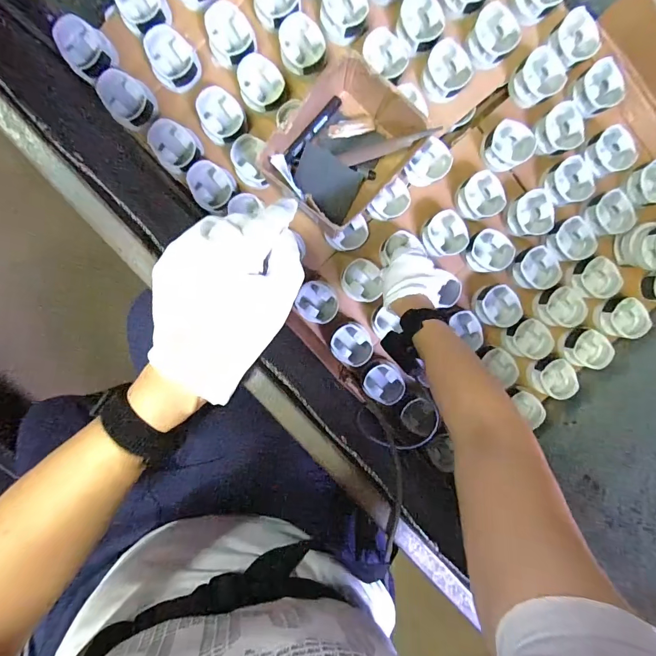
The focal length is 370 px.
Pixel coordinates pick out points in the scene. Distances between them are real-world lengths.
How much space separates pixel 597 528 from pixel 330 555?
370 millimetres

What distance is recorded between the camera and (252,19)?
621mm

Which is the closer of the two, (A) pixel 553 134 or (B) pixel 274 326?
(B) pixel 274 326

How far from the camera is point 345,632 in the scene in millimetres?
224

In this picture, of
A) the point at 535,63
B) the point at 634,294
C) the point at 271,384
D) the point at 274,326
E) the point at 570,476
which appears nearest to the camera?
the point at 274,326

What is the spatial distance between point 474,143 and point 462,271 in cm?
22.8

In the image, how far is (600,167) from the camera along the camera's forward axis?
644 mm

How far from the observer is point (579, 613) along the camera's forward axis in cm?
17.3

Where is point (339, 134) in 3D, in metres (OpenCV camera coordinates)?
(0.018, -0.305, 0.580)

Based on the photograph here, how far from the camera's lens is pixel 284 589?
0.321 metres

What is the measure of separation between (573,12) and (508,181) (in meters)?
0.264

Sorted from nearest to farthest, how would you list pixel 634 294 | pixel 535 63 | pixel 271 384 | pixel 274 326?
pixel 274 326, pixel 271 384, pixel 535 63, pixel 634 294

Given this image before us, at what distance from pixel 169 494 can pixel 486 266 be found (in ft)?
1.958

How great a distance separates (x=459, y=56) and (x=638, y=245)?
44.2 centimetres

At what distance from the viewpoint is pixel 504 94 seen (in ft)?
2.186

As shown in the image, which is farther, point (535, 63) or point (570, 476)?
point (535, 63)

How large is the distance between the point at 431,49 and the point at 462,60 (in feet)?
0.175

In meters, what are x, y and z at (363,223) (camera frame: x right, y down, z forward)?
(0.061, -0.180, 0.633)

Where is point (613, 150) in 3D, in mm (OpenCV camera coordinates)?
(497, -309, 641)

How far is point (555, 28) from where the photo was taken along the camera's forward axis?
606mm

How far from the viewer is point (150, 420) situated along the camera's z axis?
0.243 m

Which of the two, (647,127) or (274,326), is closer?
(274,326)

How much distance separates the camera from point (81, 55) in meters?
0.596
